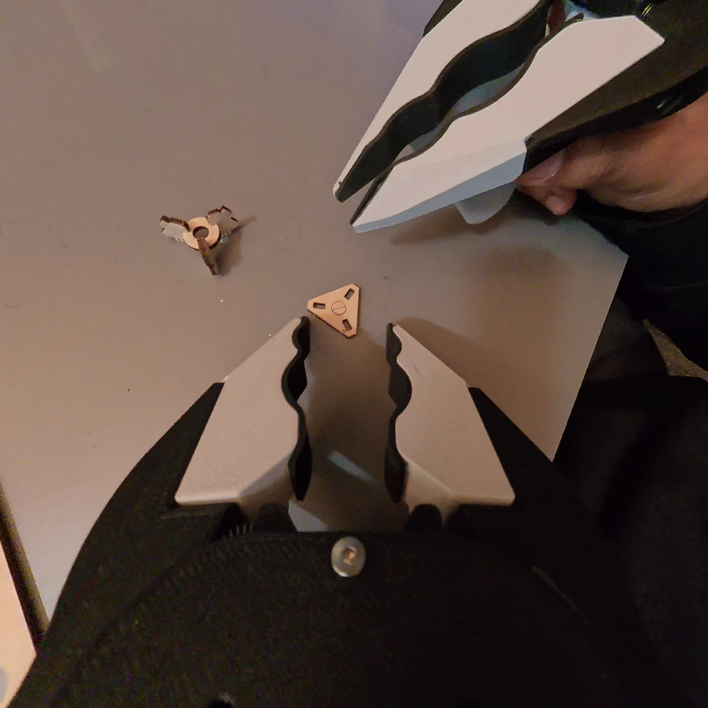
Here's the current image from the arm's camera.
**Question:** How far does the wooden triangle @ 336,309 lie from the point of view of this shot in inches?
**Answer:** About 6.2 inches from the camera.

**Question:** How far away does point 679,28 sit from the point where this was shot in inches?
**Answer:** About 3.2 inches.

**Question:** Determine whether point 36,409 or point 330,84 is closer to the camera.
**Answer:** Point 36,409 is closer.

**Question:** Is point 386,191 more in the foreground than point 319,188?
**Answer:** yes

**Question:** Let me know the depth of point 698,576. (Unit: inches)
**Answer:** 4.7 inches or so.

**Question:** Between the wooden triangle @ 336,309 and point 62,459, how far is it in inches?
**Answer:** Looks like 5.3 inches.

